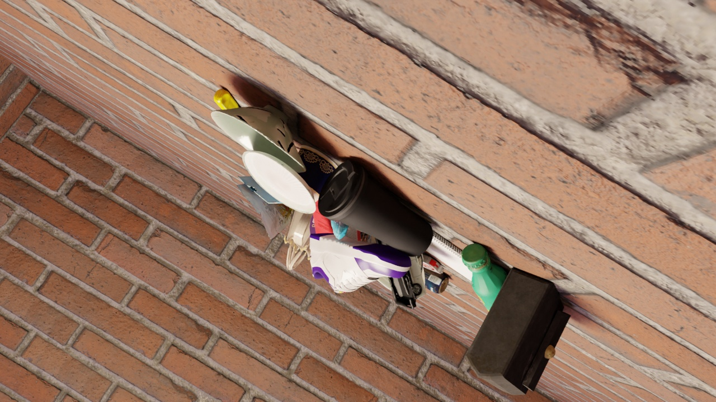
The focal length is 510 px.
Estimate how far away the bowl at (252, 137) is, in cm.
84.4
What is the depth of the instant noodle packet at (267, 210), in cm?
127.8
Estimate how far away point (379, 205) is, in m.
0.851
